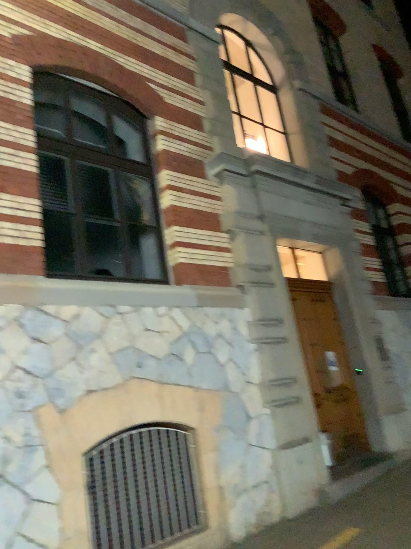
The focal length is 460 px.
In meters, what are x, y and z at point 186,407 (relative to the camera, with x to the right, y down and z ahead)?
(-0.19, 1.45, 4.80)

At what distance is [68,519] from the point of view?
11.9 feet

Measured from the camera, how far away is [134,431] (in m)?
4.41

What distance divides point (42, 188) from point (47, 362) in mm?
1719

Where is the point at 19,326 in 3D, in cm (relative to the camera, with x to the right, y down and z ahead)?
(-157, 49, 388)

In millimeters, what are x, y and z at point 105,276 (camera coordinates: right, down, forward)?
(-1038, 83, 4762)

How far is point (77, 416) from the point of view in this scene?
3.98 metres

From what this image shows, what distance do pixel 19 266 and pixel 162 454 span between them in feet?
7.51

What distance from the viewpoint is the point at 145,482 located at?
431 centimetres

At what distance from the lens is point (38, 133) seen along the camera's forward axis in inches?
183

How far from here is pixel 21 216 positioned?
432 centimetres

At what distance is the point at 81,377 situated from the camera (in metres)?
4.12

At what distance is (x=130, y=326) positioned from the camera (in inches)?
184

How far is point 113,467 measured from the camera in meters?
4.18
